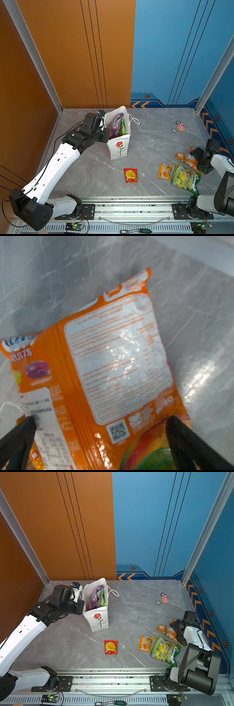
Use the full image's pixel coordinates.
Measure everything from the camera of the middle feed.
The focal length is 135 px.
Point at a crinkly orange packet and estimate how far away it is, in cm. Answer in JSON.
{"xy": [99, 365], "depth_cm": 7.9}
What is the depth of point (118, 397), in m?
0.080
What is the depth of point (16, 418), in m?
0.156
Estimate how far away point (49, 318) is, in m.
0.129
